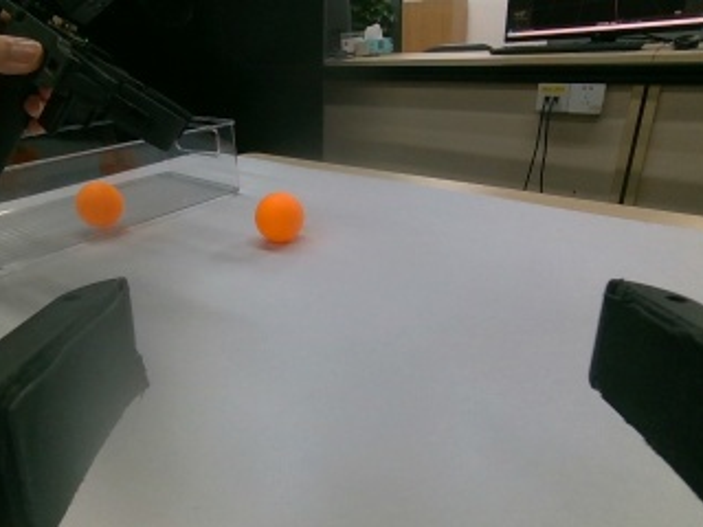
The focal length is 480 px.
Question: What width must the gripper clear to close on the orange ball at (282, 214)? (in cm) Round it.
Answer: 4

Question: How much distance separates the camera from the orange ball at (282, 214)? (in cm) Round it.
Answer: 37

